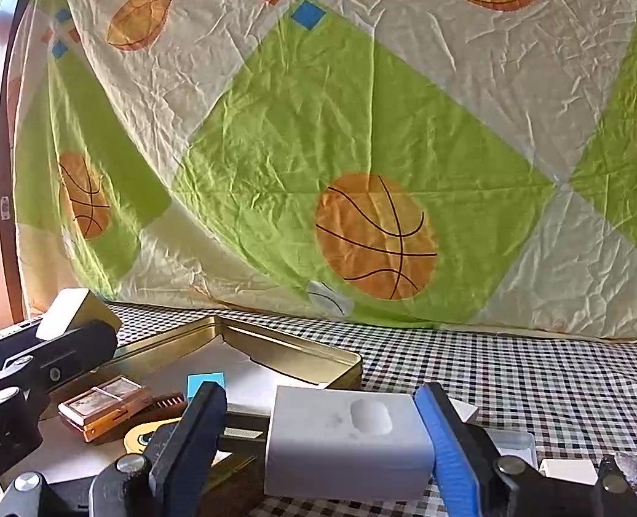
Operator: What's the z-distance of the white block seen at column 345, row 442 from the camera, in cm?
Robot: 9.3cm or so.
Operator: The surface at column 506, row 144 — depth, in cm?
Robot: I'd say 40.8cm.
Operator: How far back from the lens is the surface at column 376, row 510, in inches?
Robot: The camera is 7.7in from the surface at column 376, row 510.
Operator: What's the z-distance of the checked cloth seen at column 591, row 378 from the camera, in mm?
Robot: 329mm or so.
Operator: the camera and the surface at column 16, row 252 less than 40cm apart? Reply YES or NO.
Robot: NO
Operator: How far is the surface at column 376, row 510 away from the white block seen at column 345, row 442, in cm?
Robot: Straight line: 15.1cm.
